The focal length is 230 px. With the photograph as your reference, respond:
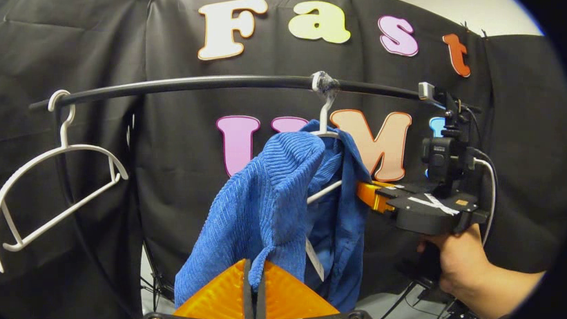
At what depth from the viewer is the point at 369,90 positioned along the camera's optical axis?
0.29 m

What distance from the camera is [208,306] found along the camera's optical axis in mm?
74

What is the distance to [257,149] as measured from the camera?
2.401 feet

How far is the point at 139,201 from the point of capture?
0.72 meters

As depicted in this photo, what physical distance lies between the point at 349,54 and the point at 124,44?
0.83 m

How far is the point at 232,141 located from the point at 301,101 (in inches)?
10.86

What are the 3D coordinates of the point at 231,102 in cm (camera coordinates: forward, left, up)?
(70.4, 17.3, 21.9)

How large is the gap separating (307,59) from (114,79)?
0.67 metres

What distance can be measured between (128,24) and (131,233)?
960mm

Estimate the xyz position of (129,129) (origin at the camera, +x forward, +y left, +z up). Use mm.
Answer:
(663, 562, 130)

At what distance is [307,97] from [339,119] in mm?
131

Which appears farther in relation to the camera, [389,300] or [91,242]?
[389,300]

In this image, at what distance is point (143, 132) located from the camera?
0.69m

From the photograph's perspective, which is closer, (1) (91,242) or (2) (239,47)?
(1) (91,242)

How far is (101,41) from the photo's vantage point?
0.44 meters

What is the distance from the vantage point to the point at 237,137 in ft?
2.35

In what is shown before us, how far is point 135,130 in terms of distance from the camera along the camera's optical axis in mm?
683

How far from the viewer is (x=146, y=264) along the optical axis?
0.81 m

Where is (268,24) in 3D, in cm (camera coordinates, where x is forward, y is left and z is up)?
(67.7, 3.7, 56.8)

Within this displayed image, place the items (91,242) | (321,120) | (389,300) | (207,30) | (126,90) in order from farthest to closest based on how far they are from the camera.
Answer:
(389,300) > (207,30) > (91,242) > (321,120) > (126,90)

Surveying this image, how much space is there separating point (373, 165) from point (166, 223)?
2.685 ft

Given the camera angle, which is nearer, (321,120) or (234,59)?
(321,120)

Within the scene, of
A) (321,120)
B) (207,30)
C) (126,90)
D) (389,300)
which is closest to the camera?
(126,90)
